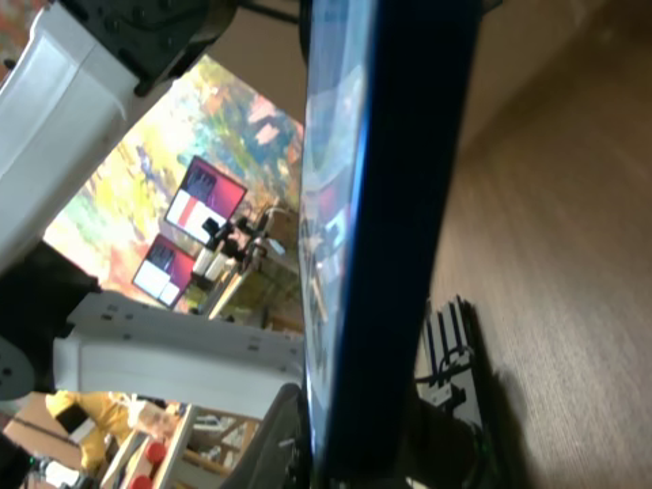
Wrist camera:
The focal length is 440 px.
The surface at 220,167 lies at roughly 2.61 m from the camera.
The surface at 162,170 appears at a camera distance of 2.64 m.
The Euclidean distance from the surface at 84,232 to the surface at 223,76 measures 1.42 m.
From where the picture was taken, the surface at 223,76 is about 2.36 m away.
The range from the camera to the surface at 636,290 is 0.35 m.
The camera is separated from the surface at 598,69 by 0.56 m.
